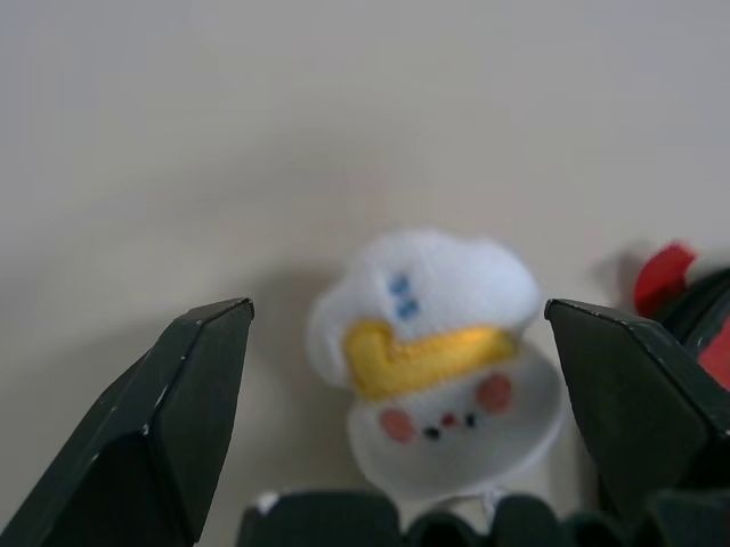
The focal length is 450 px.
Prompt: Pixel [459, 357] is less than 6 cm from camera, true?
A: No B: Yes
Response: A

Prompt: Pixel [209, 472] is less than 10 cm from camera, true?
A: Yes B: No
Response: A

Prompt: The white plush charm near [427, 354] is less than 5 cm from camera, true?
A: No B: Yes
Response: A

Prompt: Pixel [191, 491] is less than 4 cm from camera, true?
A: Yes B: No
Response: B

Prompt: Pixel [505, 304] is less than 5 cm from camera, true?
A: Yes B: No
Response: B

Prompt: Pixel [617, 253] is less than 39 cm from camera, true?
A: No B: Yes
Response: B

